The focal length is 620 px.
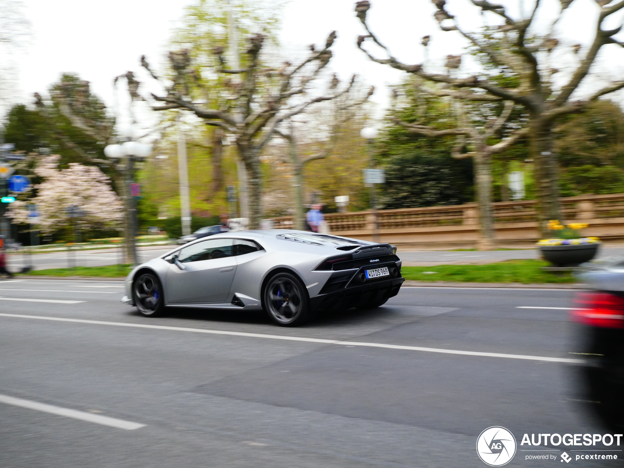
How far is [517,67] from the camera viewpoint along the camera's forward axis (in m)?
16.2

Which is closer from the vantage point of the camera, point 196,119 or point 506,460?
point 506,460

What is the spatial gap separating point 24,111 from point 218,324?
57.2m

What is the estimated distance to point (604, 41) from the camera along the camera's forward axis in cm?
1295

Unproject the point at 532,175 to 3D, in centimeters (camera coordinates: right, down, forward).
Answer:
(1171, -309, 3303)

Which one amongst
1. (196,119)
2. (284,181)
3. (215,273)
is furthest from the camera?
(284,181)

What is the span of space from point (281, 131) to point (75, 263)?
11.8m

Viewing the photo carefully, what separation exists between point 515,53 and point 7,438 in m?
14.7

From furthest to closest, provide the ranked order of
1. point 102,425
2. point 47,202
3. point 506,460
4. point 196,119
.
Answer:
point 47,202, point 196,119, point 102,425, point 506,460

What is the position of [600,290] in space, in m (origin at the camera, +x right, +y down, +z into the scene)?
(1.47, 0.29, 3.17)

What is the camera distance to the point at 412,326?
7734mm

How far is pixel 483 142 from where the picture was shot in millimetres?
22062

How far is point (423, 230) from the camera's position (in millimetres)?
26359

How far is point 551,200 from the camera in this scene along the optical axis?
1398 cm

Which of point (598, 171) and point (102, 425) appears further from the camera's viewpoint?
point (598, 171)

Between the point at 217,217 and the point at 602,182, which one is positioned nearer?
the point at 602,182

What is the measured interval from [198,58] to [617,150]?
803 inches

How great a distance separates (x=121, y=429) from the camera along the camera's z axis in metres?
4.32

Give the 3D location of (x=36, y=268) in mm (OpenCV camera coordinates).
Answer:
(-12072, 1516, 27219)

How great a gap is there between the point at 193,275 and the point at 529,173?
3067 cm

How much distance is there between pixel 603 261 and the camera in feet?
11.9

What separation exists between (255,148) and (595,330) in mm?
16865

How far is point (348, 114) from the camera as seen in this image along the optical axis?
122ft
